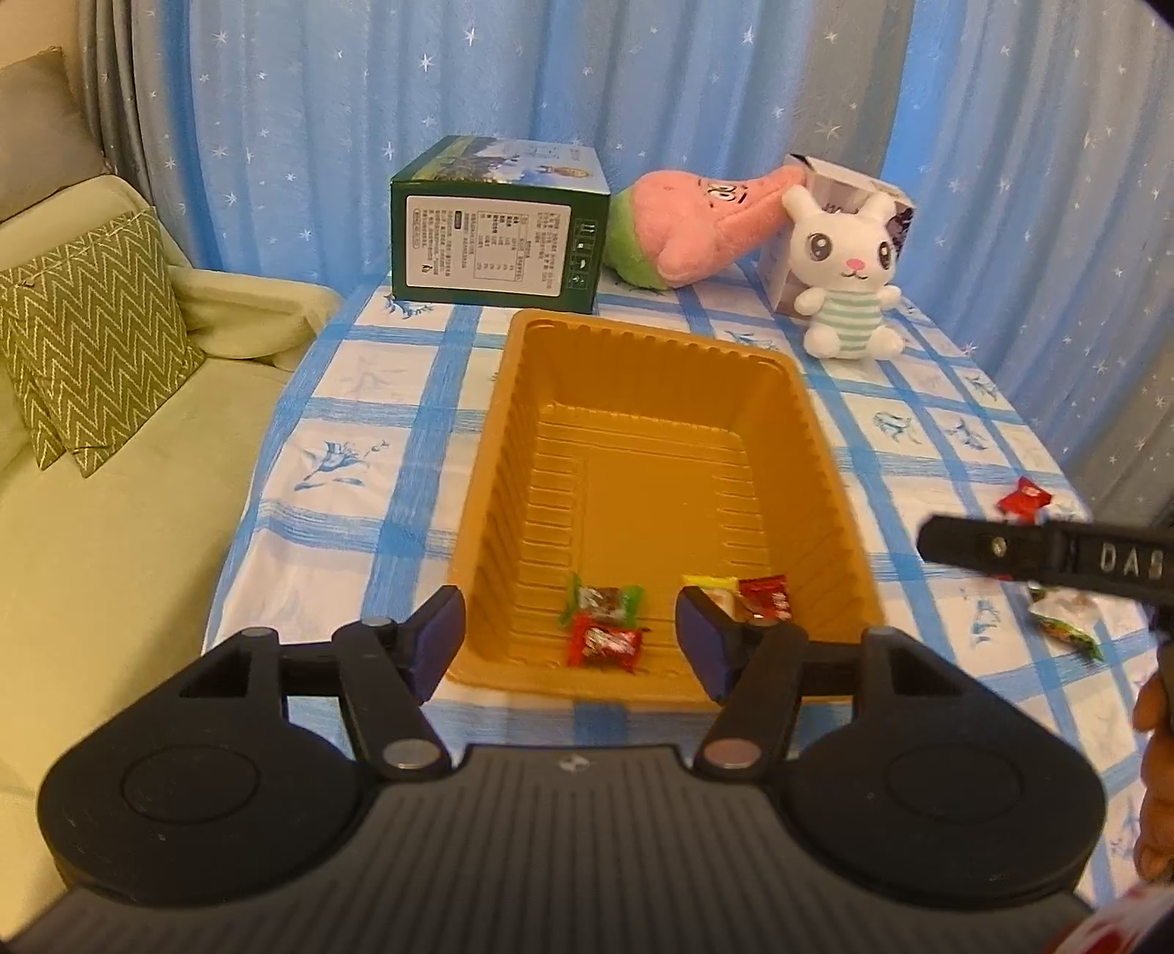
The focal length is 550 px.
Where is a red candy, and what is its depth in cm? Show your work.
Pixel: (593, 641)
Endpoints: (571, 638), (640, 649)
Size in the image = sqrt((640 - 571)**2 + (649 - 638)**2) = 70 px
True size ~ 3.5 cm
Distance = focal length * true size / size in the image = 550 * 3.5 / 70 = 27.5 cm
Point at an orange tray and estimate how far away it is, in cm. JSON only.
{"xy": [637, 455], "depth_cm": 38.8}
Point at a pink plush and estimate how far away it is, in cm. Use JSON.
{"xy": [687, 223], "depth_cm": 52.6}
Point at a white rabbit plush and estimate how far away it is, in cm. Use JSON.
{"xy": [841, 253], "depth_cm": 47.7}
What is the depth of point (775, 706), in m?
0.069
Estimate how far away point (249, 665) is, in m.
0.078
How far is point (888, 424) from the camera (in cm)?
47.0
